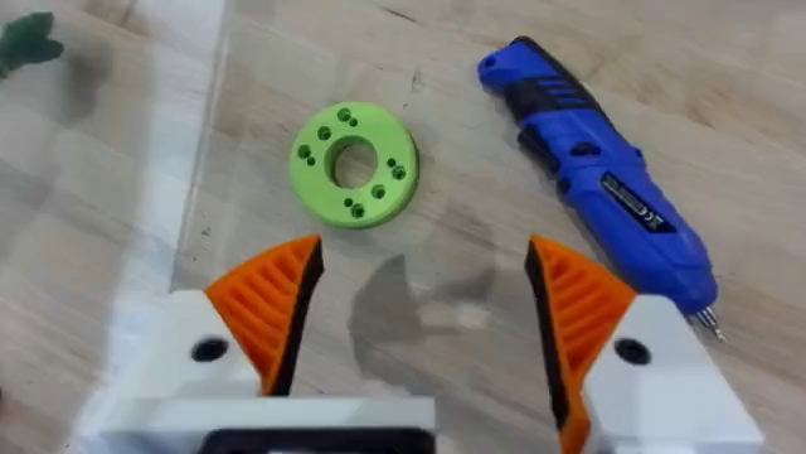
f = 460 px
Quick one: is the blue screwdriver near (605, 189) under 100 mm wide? yes
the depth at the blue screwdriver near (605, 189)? 27.4 cm
